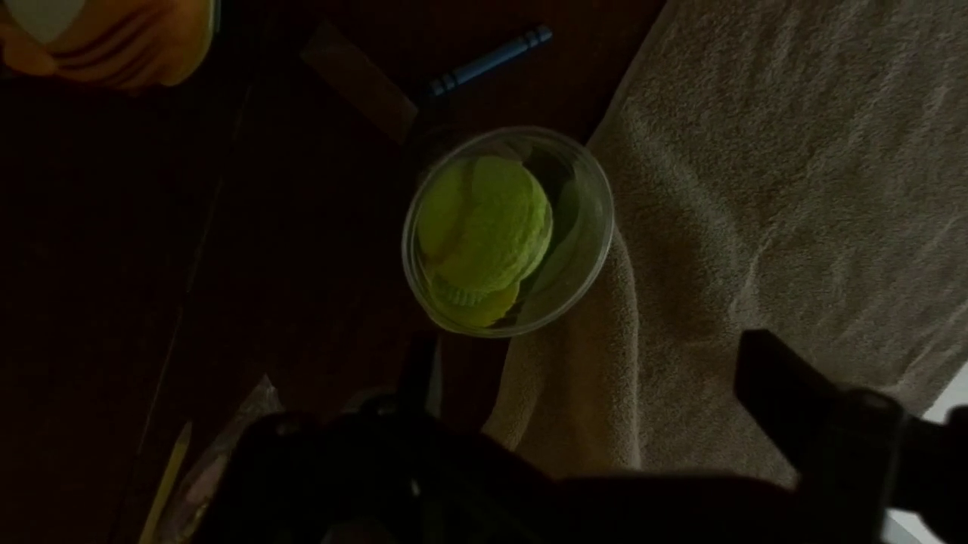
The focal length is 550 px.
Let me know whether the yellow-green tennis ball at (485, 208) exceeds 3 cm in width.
Yes.
